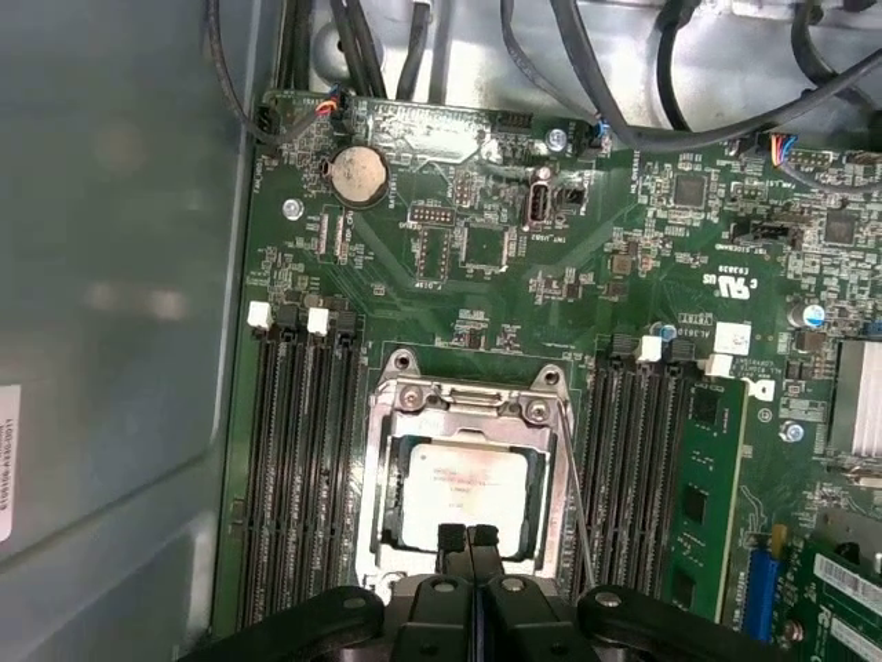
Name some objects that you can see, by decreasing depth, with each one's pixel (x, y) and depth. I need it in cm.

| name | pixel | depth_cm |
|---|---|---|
| black cable | [516, 53] | 21.5 |
| black cable | [302, 72] | 21.5 |
| black cable | [412, 58] | 21.3 |
| black cable | [285, 57] | 21.3 |
| black cable | [356, 66] | 21.1 |
| black cable | [361, 31] | 20.9 |
| black cable | [664, 76] | 20.4 |
| green expansion card | [434, 301] | 20.3 |
| silver heatsink | [856, 425] | 19.2 |
| black cable | [808, 58] | 18.9 |
| black cable | [787, 168] | 18.5 |
| black cable | [254, 130] | 18.0 |
| green expansion card | [828, 607] | 17.0 |
| black cable | [582, 57] | 15.3 |

